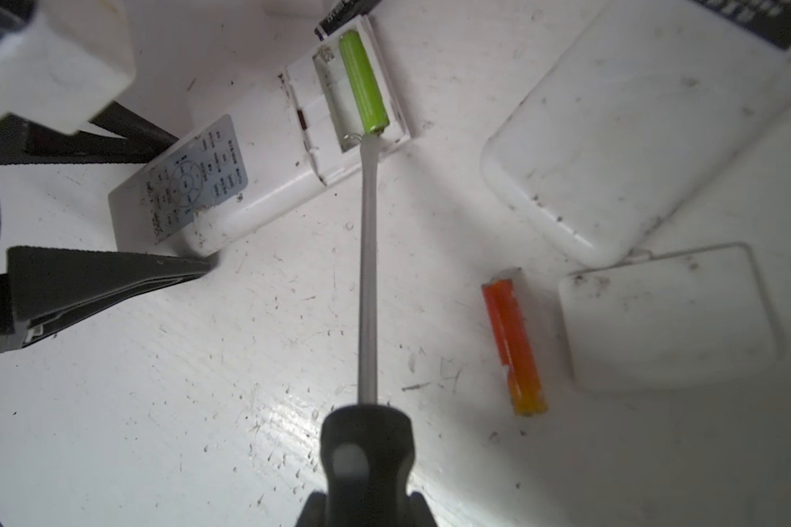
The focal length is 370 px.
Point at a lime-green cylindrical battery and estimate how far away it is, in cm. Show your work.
Pixel: (354, 55)
Endpoints: (348, 32), (379, 132)
Size in the image = √((379 - 348)² + (132 - 32)²) = 105 px
Real size ≈ 4.2 cm
Distance from the camera = focal length × real size / size in the image = 370 × 4.2 / 105 = 14.8 cm
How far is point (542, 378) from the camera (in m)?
0.125
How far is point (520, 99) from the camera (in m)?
0.133
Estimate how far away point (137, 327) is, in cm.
20.3
